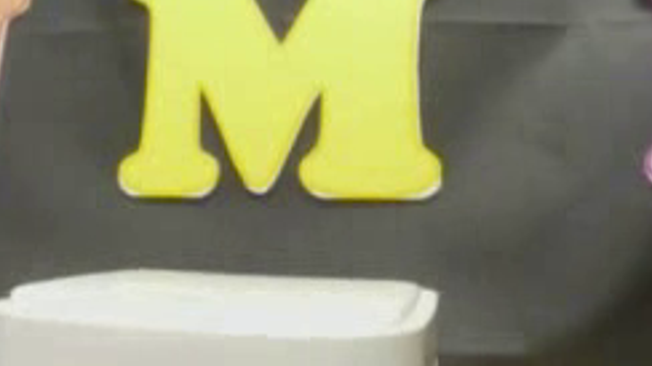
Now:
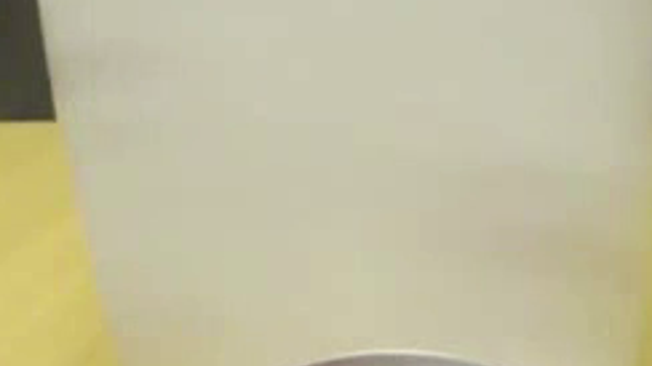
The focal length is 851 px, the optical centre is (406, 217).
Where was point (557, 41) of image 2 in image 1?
out of view
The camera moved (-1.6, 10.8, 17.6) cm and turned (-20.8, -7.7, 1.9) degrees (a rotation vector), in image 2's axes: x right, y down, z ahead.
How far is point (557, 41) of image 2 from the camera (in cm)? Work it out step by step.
Match in image 1: out of view, so can't triangulate
Estimated depth ~ 21.2 cm
